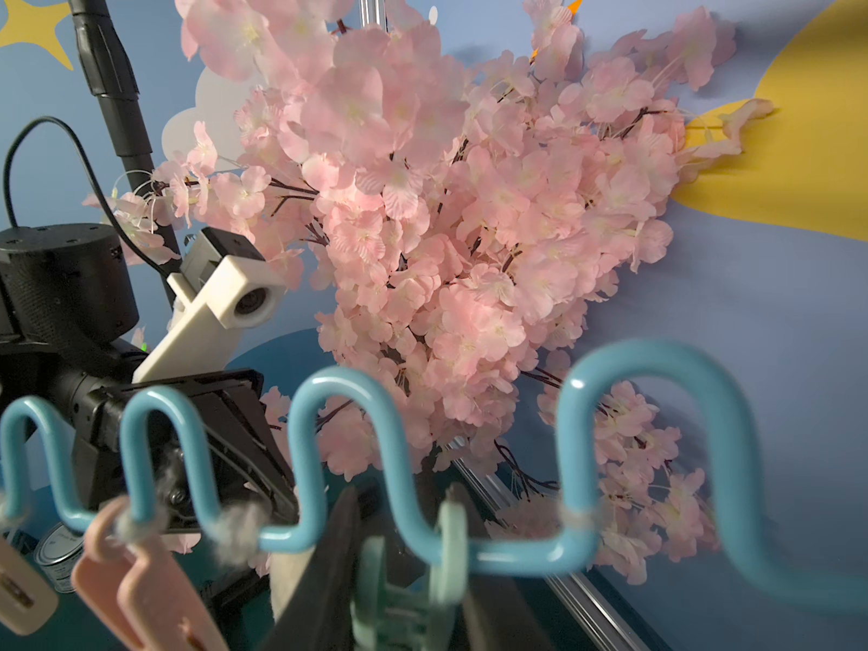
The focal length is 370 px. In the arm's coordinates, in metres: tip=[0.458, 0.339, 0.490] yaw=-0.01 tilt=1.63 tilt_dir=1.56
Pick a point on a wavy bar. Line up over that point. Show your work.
Wavy bar: pixel (308, 456)
Going straight down, the gripper lands at: (397, 512)
Offset right in the image ~ -0.022 m
Offset up in the image ~ 0.003 m
Image right, in the arm's axes = (cos(yaw), sin(yaw)) = (cos(-0.01), sin(-0.01)) = (1.000, -0.010)
Image up, in the arm's axes = (-sin(yaw), cos(yaw)) = (0.010, 1.000)
Move = offset right * image right + offset up * image up = -0.022 * (1.000, -0.010) + 0.003 * (0.010, 1.000) = (-0.022, 0.003) m
New position = tip + move = (0.458, 0.339) + (-0.022, 0.003) = (0.436, 0.342) m
Distance to move = sqrt((-0.022)**2 + 0.003**2) = 0.022 m
Lined up already (within 0.02 m)? 0.022 >= 0.02, so no
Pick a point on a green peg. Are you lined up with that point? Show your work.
Green peg: pixel (403, 592)
Going straight down, the gripper lands at: (397, 512)
Offset right in the image ~ 0.001 m
Offset up in the image ~ -0.022 m
Image right, in the arm's axes = (cos(yaw), sin(yaw)) = (cos(-0.01), sin(-0.01)) = (1.000, -0.010)
Image up, in the arm's axes = (-sin(yaw), cos(yaw)) = (0.010, 1.000)
Move = offset right * image right + offset up * image up = 0.001 * (1.000, -0.010) + (-0.022) * (0.010, 1.000) = (0.001, -0.022) m
New position = tip + move = (0.458, 0.339) + (0.001, -0.022) = (0.459, 0.317) m
Distance to move = sqrt(0.001**2 + (-0.022)**2) = 0.022 m
Lined up (within 0.02 m)? 0.022 >= 0.02, so no
